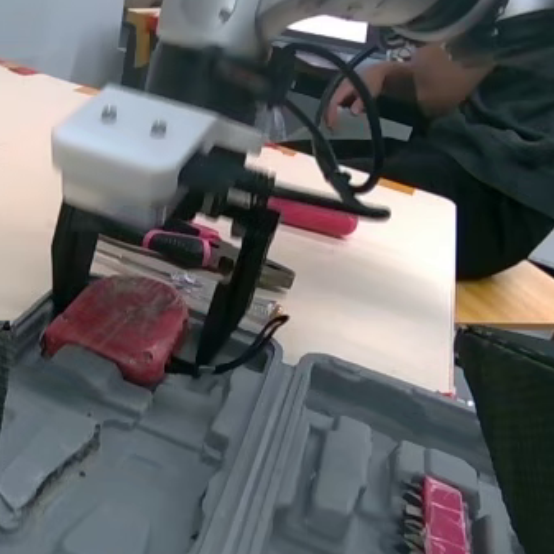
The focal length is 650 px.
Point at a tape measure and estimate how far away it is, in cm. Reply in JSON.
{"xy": [119, 324], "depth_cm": 30.2}
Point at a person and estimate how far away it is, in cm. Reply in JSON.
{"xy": [505, 102], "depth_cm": 93.0}
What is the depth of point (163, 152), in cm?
21.2
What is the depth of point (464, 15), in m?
0.304
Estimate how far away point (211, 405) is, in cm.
27.9
